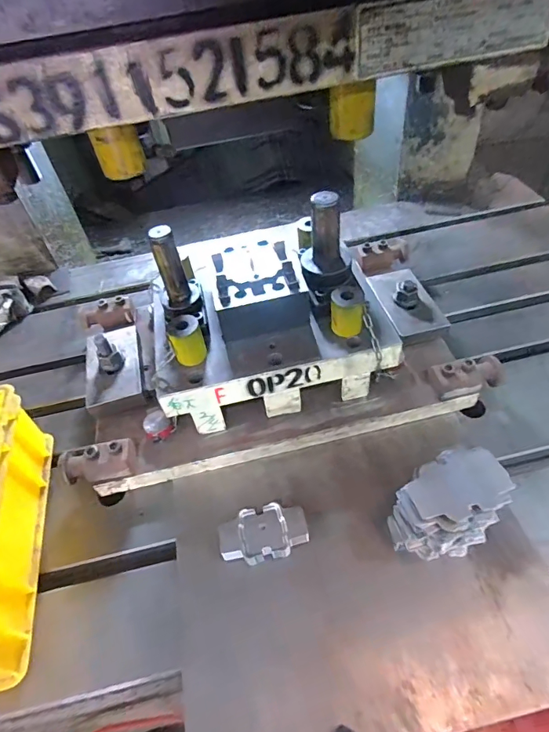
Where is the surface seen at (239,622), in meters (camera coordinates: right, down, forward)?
(-0.040, 0.291, 0.496)

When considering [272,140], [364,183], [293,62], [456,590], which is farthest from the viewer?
[272,140]

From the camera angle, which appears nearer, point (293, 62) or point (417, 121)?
point (293, 62)

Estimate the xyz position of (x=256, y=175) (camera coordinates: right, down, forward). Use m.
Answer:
(-0.082, -0.888, 2.041)

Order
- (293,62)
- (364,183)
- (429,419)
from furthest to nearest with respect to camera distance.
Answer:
(364,183), (429,419), (293,62)

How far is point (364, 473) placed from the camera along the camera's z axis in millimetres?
598

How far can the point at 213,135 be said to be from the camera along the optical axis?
1.944 m

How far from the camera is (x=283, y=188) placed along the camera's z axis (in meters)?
2.083

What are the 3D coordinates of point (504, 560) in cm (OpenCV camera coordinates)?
(27.1, 23.0, 51.5)

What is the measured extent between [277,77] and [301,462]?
45.1cm

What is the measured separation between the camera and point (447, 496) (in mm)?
470

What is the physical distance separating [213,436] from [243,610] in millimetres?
226

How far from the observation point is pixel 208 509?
58.3 cm

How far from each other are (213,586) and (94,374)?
357 mm

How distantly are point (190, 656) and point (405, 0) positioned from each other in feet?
2.068

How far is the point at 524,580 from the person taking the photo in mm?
499

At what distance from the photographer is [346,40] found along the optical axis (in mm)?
330

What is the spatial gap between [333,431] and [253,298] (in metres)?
0.218

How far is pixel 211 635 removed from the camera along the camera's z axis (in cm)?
48.7

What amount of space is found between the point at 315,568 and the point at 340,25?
53.3cm

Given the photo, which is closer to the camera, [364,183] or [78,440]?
[78,440]

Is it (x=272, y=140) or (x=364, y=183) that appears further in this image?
(x=272, y=140)

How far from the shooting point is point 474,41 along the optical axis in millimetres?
348
